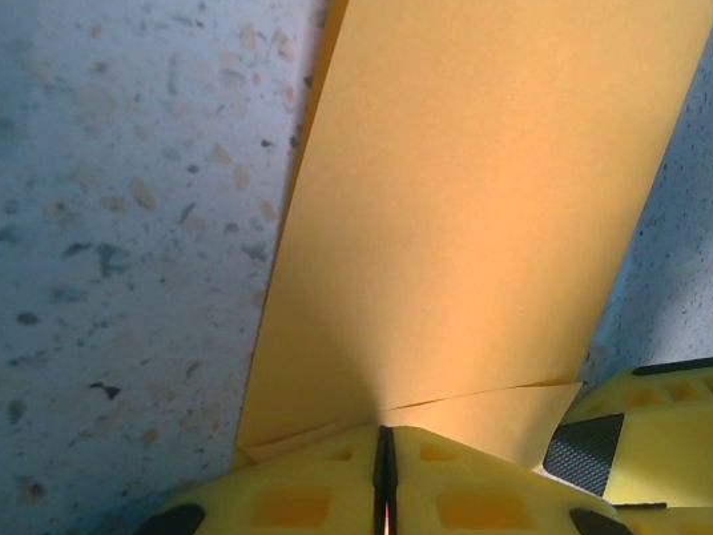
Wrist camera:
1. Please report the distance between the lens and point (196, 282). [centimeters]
around 6.2 centimeters
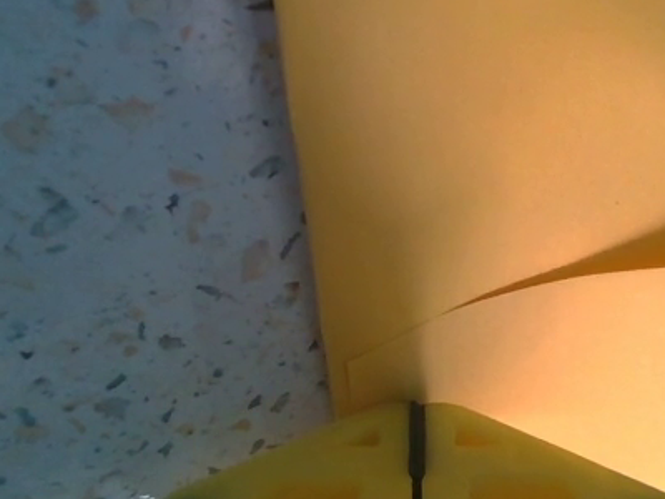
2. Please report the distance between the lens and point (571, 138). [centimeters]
around 7.9 centimeters
